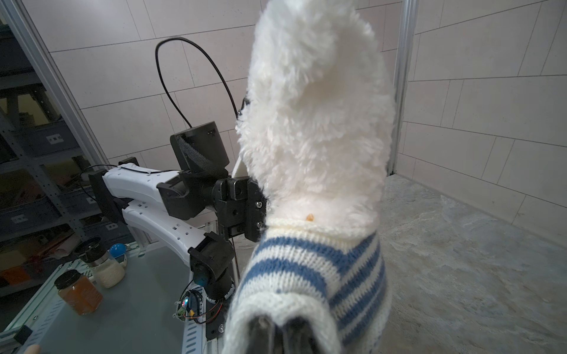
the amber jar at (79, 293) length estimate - 11.1cm
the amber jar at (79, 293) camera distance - 47.2cm
